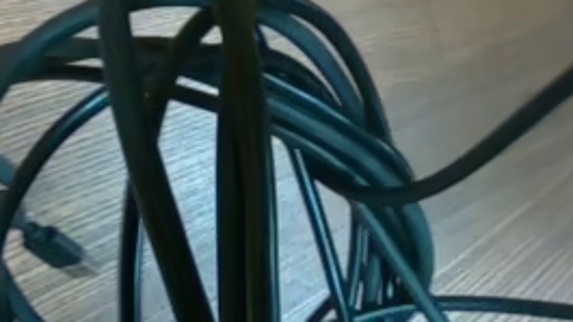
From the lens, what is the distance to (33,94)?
281mm

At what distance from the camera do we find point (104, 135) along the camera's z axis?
301 millimetres

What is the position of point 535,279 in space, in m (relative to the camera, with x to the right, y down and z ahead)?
(0.186, 0.090, 0.529)

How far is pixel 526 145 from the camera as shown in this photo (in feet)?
1.786

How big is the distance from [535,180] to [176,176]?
0.327m

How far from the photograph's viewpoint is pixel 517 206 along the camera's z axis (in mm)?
525

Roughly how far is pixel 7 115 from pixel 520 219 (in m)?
0.383

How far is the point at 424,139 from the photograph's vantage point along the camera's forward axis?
456 millimetres

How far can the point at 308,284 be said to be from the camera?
37.0 cm

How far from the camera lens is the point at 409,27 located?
46.1 centimetres

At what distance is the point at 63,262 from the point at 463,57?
0.327 m

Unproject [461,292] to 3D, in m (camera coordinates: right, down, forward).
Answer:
(0.115, 0.087, 0.463)

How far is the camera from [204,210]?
0.332m

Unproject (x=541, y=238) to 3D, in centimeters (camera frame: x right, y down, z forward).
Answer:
(19.5, 6.1, 54.4)

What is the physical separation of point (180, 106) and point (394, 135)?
6.16 inches

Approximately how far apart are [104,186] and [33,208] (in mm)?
34

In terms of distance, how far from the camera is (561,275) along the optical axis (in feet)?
1.832
